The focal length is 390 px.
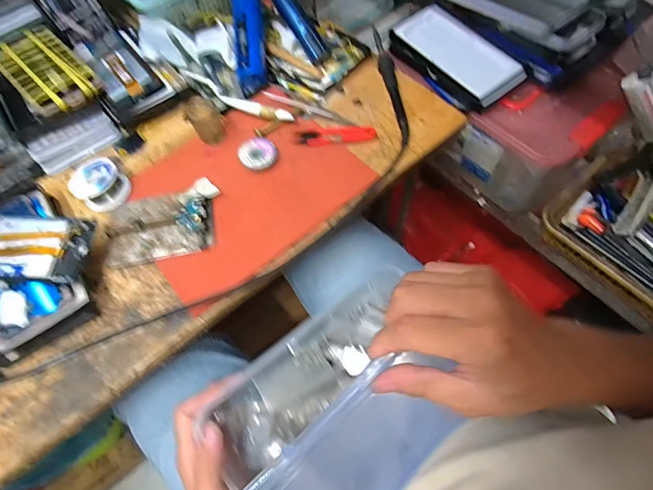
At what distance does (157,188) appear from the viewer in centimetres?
46.6

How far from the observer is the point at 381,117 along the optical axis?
497 millimetres

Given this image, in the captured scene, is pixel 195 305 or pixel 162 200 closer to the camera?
pixel 195 305

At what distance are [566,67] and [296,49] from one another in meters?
0.35

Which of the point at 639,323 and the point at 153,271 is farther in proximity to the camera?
the point at 639,323

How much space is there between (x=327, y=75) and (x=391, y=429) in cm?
43.2

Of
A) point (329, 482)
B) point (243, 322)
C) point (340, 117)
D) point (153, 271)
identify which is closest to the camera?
point (329, 482)

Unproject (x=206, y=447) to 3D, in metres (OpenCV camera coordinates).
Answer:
(-0.099, 0.166, 0.323)

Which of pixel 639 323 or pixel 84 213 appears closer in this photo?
pixel 84 213

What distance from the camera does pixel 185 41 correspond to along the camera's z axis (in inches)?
21.59

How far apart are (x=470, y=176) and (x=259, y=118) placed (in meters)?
0.35

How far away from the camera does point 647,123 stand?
504 mm

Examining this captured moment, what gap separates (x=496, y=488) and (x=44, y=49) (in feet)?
2.17

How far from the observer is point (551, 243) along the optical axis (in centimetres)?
57.6

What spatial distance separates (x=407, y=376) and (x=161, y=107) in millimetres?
455

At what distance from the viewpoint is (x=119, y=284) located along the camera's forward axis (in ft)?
1.37

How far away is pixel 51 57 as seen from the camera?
482 millimetres

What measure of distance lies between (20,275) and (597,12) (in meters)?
0.73

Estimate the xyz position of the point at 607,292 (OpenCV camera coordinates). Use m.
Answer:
(0.393, 0.067, 0.551)

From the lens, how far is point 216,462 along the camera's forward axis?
1.051ft

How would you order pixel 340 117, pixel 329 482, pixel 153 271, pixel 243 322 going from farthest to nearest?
pixel 243 322 > pixel 340 117 > pixel 153 271 > pixel 329 482

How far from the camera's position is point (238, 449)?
0.39 meters

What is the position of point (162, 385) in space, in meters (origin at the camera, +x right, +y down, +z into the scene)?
(-0.177, 0.152, 0.426)
